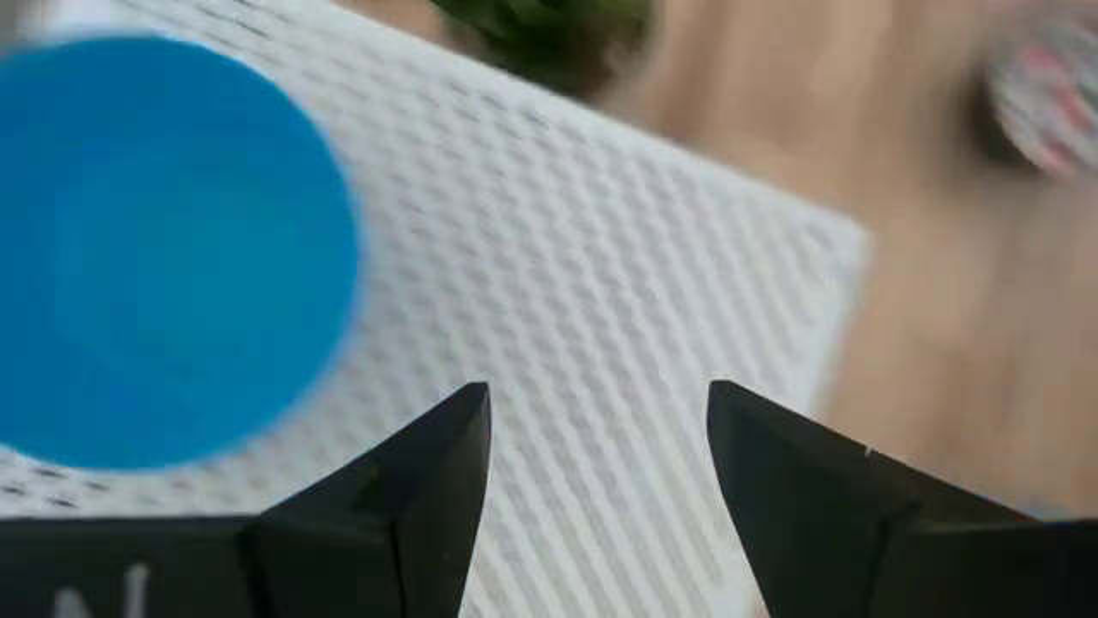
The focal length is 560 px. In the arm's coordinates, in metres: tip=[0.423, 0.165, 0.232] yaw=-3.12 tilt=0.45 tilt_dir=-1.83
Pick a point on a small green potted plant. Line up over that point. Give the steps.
Small green potted plant: at (567, 43)
Where the gripper would land: (546, 387)
Gap right in the image ≈ 0.014 m
Gap up in the image ≈ 0.161 m
Image right, in the arm's axes = (cos(yaw), sin(yaw)) = (cos(-3.12), sin(-3.12)) = (-1.000, -0.022)
Image up, in the arm's axes = (-sin(yaw), cos(yaw)) = (0.022, -1.000)
Move = gap right * image right + gap up * image up = 0.014 * (-1.000, -0.022) + 0.161 * (0.022, -1.000) = (-0.010, -0.161) m
New position = tip + move = (0.423, 0.165) + (-0.010, -0.161) = (0.413, 0.004) m
Length of the move = sqrt((-0.010)^2 + (-0.161)^2) = 0.161 m
Lined up already (within 0.02 m)? 0.161 >= 0.02, so no
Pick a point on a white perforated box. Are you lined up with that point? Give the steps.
White perforated box: at (601, 275)
Where the gripper would land: (546, 387)
Gap right in the image ≈ 0.021 m
Gap up in the image ≈ 0.043 m
Image right, in the arm's axes = (cos(yaw), sin(yaw)) = (cos(-3.12), sin(-3.12)) = (-1.000, -0.022)
Image up, in the arm's axes = (-sin(yaw), cos(yaw)) = (0.022, -1.000)
Move = gap right * image right + gap up * image up = 0.021 * (-1.000, -0.022) + 0.043 * (0.022, -1.000) = (-0.020, -0.043) m
New position = tip + move = (0.423, 0.165) + (-0.020, -0.043) = (0.403, 0.122) m
Length of the move = sqrt((-0.020)^2 + (-0.043)^2) = 0.047 m
Lined up (within 0.02 m)? 0.047 >= 0.02, so no
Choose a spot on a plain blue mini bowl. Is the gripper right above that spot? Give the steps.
Plain blue mini bowl: at (180, 232)
Where the gripper would land: (546, 387)
Gap right in the image ≈ -0.123 m
Gap up in the image ≈ 0.053 m
Image right, in the arm's axes = (cos(yaw), sin(yaw)) = (cos(-3.12), sin(-3.12)) = (-1.000, -0.022)
Image up, in the arm's axes = (-sin(yaw), cos(yaw)) = (0.022, -1.000)
Move = gap right * image right + gap up * image up = -0.123 * (-1.000, -0.022) + 0.053 * (0.022, -1.000) = (0.124, -0.050) m
New position = tip + move = (0.423, 0.165) + (0.124, -0.050) = (0.547, 0.115) m
Length of the move = sqrt(0.124^2 + (-0.050)^2) = 0.134 m
Lined up (within 0.02 m)? 0.134 >= 0.02, so no
